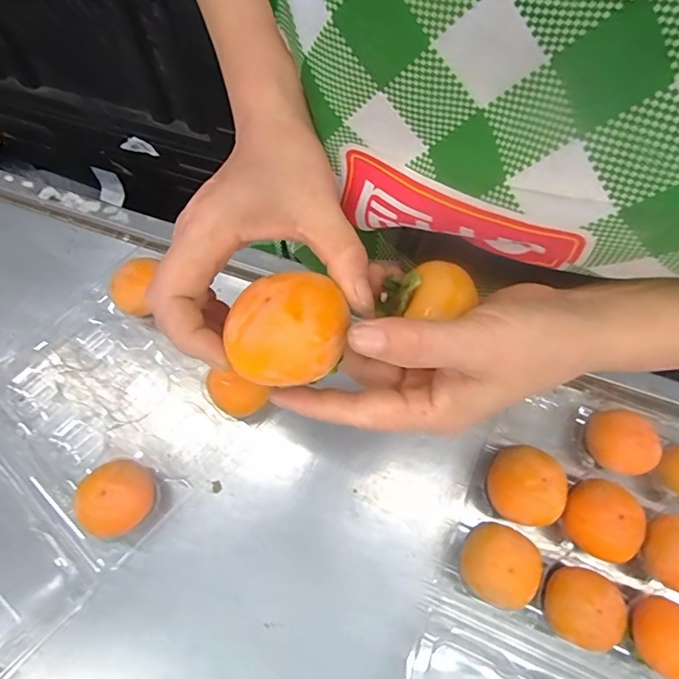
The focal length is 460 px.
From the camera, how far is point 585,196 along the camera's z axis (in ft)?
0.563

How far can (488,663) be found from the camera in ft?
1.143

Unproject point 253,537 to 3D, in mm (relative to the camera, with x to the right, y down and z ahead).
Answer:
(-71, 163, 380)

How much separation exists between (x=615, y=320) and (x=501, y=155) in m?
0.085

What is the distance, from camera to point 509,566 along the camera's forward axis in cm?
32.8

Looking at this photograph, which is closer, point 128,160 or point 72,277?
point 72,277

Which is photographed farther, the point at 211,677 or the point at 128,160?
the point at 128,160

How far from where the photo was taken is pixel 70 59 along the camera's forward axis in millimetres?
508

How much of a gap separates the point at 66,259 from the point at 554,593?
0.522 m

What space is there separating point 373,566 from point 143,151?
55.0cm

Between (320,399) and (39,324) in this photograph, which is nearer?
(320,399)

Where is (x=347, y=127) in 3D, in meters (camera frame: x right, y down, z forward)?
(0.004, -0.101, 0.219)

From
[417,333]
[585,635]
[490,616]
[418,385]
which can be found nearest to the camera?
[417,333]

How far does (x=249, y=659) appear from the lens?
351 mm

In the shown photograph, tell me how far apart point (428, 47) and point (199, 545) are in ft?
1.232

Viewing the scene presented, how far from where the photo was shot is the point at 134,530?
350 mm

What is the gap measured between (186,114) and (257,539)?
0.459 m

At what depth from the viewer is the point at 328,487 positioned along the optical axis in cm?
39.0

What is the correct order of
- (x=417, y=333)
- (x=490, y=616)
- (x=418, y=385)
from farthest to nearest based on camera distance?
(x=490, y=616)
(x=418, y=385)
(x=417, y=333)

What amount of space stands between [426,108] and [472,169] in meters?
0.032

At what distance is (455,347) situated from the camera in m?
0.181

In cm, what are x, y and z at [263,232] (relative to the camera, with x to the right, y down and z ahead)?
(-3.4, -4.8, 20.6)

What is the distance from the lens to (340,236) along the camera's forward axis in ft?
0.676
